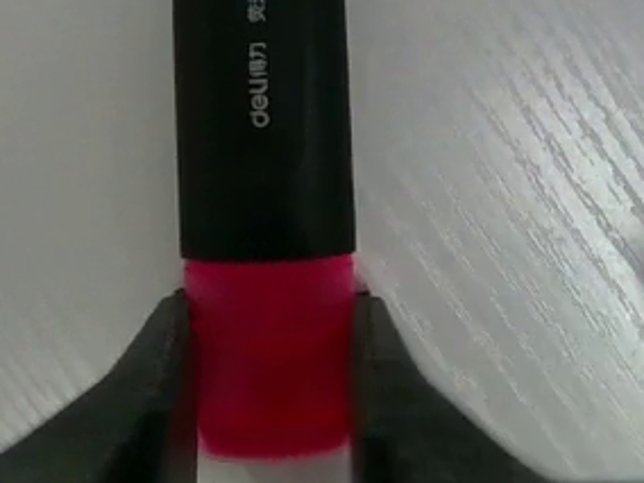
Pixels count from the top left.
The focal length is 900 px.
I want to know how far the surface at (490, 339) is from the camera. [millimetres] A rough figure will do.
Answer: 151 millimetres
If I'm looking through this camera, how far away is the surface at (522, 264), in millimetres? A rough figure will do.
Answer: 149 millimetres
How far into the scene is the surface at (230, 107), counting from the camera, in millimetres? A rough figure will do.
Answer: 132 millimetres
The surface at (534, 132) is how far from the camera, in millimetres? A rough figure will do.
Answer: 146 millimetres
I want to know how far the surface at (39, 37) is from the camera. [millimetres] A rough figure will do.
Answer: 144 millimetres
I'd like to know the distance between the surface at (484, 128) and the surface at (39, 37). [millimetres] A rough figure will do.
Answer: 74 millimetres
how far away is the surface at (522, 264) from the surface at (91, 53)
[millimetres] A rough figure will do.
Answer: 79 millimetres
